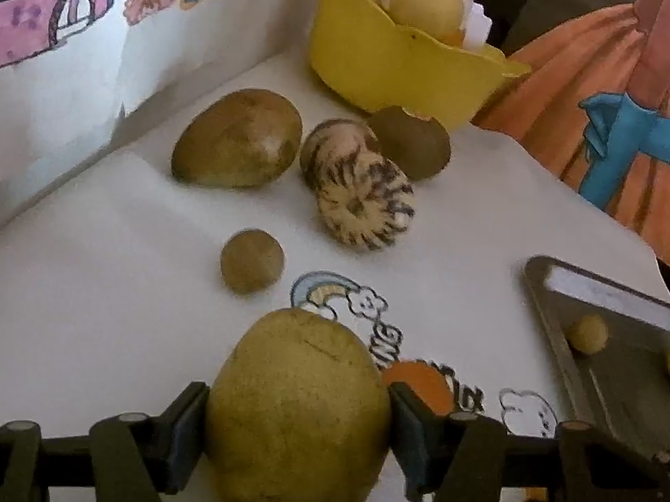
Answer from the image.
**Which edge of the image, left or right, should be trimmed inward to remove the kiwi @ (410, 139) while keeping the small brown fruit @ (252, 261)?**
right

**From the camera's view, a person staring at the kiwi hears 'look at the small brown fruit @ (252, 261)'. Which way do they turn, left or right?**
left

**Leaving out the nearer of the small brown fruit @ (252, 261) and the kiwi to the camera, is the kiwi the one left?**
yes

